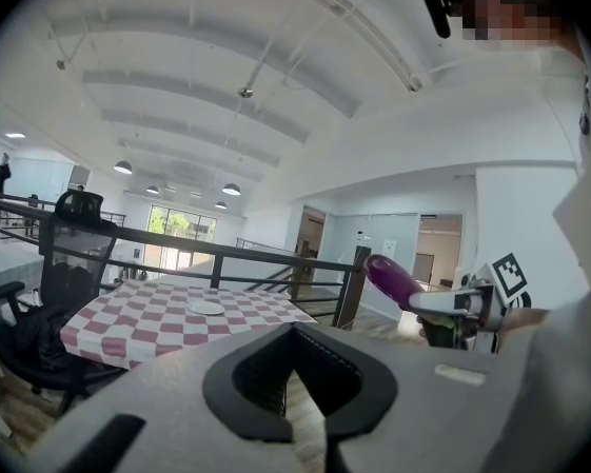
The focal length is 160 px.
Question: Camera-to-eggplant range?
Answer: About 0.6 ft

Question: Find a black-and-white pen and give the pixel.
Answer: Not in this picture

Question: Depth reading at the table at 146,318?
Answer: About 1.4 ft

